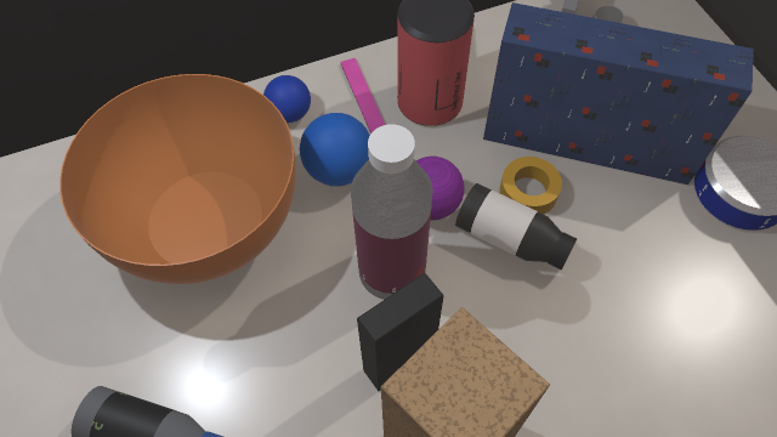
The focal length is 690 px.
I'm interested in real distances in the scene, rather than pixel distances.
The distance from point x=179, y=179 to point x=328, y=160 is 5.9 inches.
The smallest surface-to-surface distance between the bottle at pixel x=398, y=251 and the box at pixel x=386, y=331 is 1.3 inches.
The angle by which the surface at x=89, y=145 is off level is 85 deg.
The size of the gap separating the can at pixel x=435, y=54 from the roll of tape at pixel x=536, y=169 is 3.1 inches.
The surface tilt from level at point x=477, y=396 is 0 deg.
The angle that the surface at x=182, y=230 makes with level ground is 0 deg.
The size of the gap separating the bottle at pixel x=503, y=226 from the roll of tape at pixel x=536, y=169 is 0.2 inches.
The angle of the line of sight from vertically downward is 30 deg.
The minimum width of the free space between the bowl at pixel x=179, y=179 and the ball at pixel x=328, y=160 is 0.7 inches.
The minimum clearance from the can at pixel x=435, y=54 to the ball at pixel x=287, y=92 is 3.3 inches.
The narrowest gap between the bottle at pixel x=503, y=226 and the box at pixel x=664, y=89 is 2.7 inches.
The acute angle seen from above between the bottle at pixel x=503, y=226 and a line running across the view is 30 deg.
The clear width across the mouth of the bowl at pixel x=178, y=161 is 7.1 inches.
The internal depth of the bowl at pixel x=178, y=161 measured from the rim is 3.5 inches.
